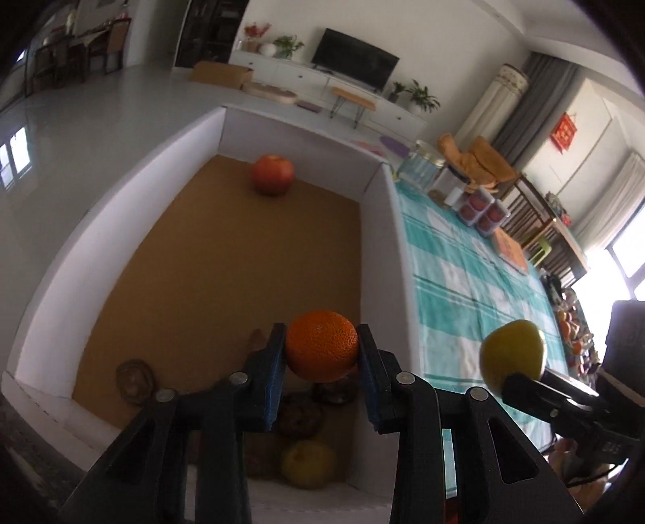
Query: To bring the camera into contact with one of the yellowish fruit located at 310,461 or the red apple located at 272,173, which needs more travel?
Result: the red apple
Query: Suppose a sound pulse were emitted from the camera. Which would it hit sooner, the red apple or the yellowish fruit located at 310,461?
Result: the yellowish fruit
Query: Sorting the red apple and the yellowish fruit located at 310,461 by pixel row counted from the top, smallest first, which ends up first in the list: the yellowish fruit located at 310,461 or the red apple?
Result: the red apple
